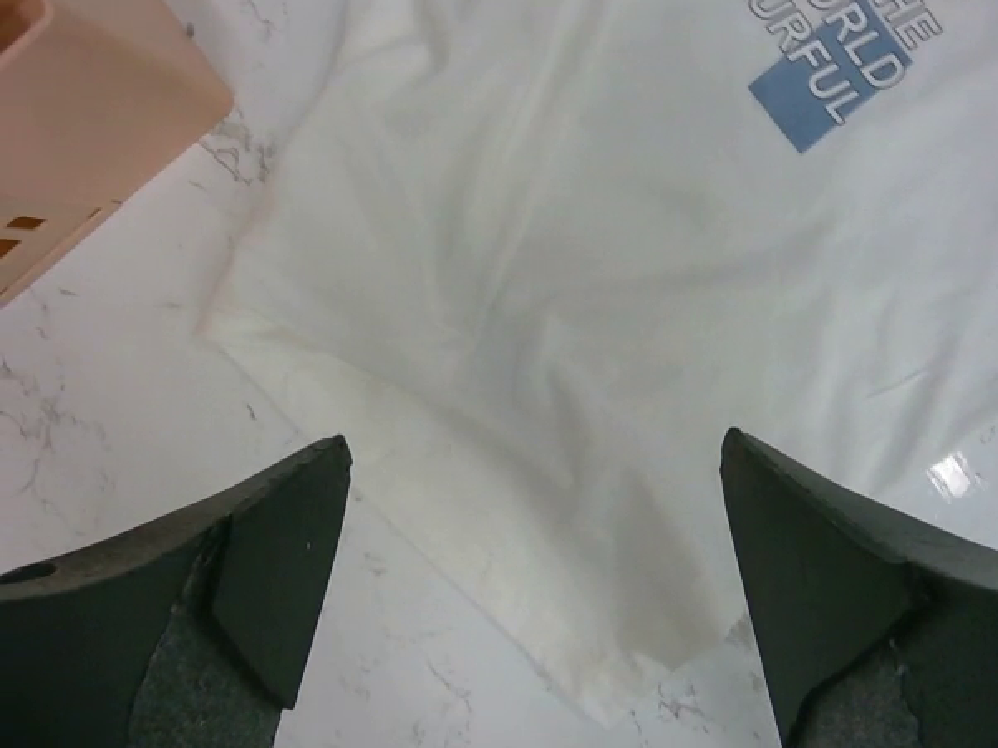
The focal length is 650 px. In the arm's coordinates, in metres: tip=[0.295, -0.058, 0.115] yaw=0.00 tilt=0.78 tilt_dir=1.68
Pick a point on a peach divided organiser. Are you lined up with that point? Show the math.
Peach divided organiser: pixel (108, 92)
Going straight down, the gripper lands at: (564, 386)
Offset right in the picture ≈ -0.137 m
Offset up in the picture ≈ 0.098 m
Picture right, in the arm's axes = (cos(yaw), sin(yaw)) = (cos(0.00), sin(0.00)) = (1.000, 0.000)
Picture up, in the arm's axes = (-sin(yaw), cos(yaw)) = (0.000, 1.000)
Move = offset right × picture right + offset up × picture up = -0.137 × (1.000, 0.000) + 0.098 × (0.000, 1.000) = (-0.137, 0.098) m
Goal = tip + move = (0.295, -0.058) + (-0.137, 0.098) = (0.158, 0.040) m
Length of the move = √((-0.137)² + 0.098²) = 0.168 m
Lined up (within 0.02 m)? 0.168 ≥ 0.02, so no
